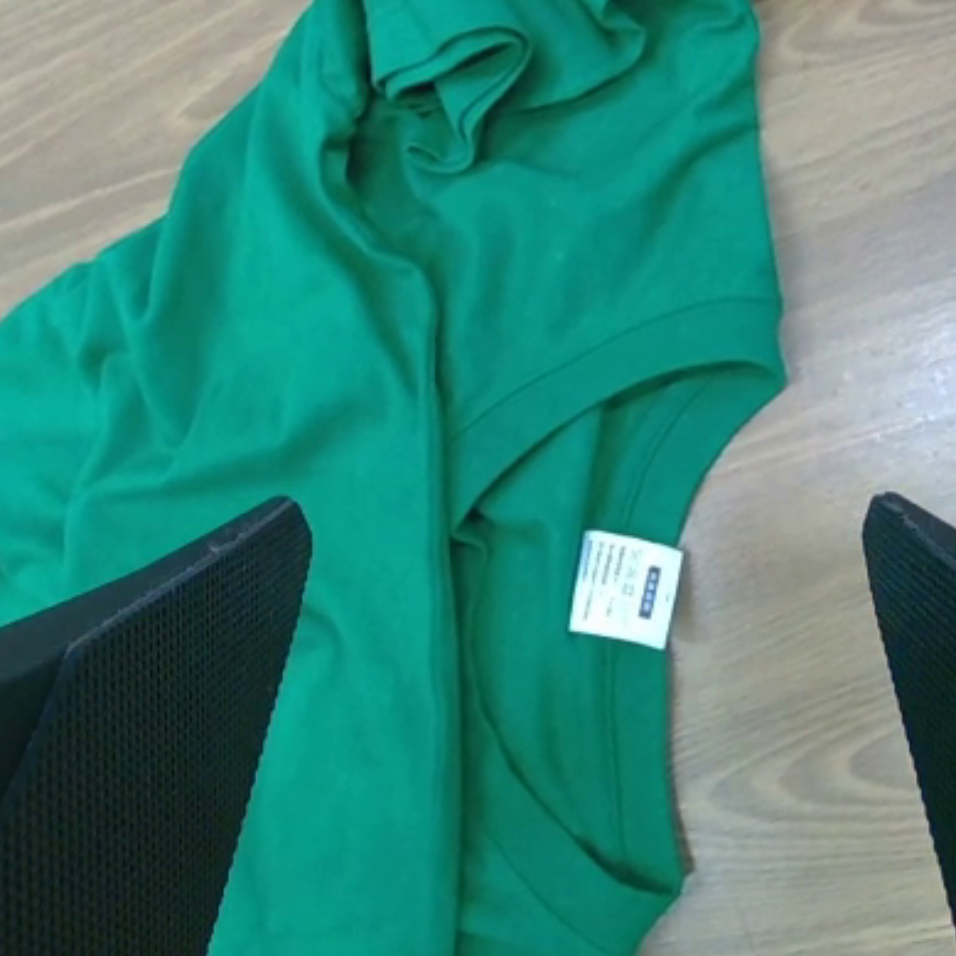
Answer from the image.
Query: Is the green cloth near column 450, row 298 left of the claw? True or false?
Result: true
Query: The green cloth near column 450, row 298 doesn't move. Which way, right or left, does the white label near column 625, row 588 need to travel in the image to reach it?
Result: left
